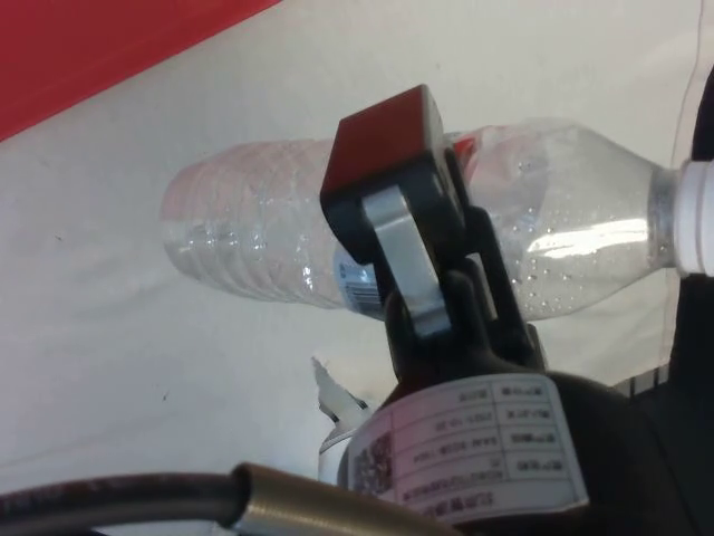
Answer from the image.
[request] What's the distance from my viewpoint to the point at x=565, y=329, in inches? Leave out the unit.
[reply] 33.4
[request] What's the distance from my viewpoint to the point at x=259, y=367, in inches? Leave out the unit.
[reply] 27.7
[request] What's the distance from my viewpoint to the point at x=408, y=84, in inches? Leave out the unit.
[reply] 19.3
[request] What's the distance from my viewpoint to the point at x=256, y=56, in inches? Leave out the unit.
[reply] 17.2
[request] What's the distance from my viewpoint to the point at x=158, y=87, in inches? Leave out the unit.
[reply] 17.1
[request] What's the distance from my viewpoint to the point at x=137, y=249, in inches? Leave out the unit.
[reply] 20.8
